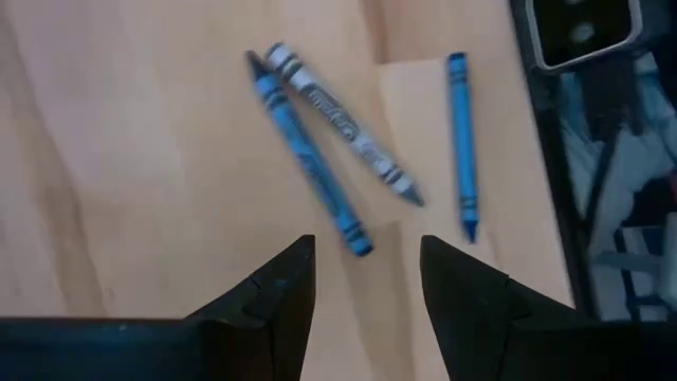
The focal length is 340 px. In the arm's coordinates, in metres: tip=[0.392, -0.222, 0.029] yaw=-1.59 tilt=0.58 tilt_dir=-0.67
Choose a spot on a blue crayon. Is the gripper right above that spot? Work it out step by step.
Blue crayon: at (267, 83)
Spot straight below the gripper: (334, 247)
Offset right in the image ≈ -0.031 m
Offset up in the image ≈ 0.061 m
Image right, in the arm's axes = (cos(yaw), sin(yaw)) = (cos(-1.59), sin(-1.59)) = (-0.019, -1.000)
Image up, in the arm's axes = (-sin(yaw), cos(yaw)) = (1.000, -0.019)
Move = offset right × image right + offset up × image up = -0.031 × (-0.019, -1.000) + 0.061 × (1.000, -0.019) = (0.062, 0.030) m
New position = tip + move = (0.392, -0.222) + (0.062, 0.030) = (0.454, -0.192) m
Length of the move = √(0.062² + 0.030²) = 0.069 m
Lined up (within 0.02 m)? 0.069 ≥ 0.02, so no
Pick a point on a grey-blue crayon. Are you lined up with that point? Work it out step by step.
Grey-blue crayon: at (286, 62)
Spot straight below the gripper: (334, 247)
Offset right in the image ≈ -0.024 m
Offset up in the image ≈ 0.071 m
Image right, in the arm's axes = (cos(yaw), sin(yaw)) = (cos(-1.59), sin(-1.59)) = (-0.019, -1.000)
Image up, in the arm's axes = (-sin(yaw), cos(yaw)) = (1.000, -0.019)
Move = offset right × image right + offset up × image up = -0.024 × (-0.019, -1.000) + 0.071 × (1.000, -0.019) = (0.071, 0.023) m
New position = tip + move = (0.392, -0.222) + (0.071, 0.023) = (0.463, -0.199) m
Length of the move = √(0.071² + 0.023²) = 0.075 m
Lined up (within 0.02 m)? 0.075 ≥ 0.02, so no
